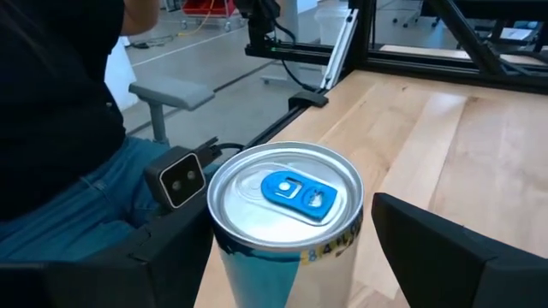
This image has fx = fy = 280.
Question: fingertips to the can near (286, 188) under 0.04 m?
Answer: yes

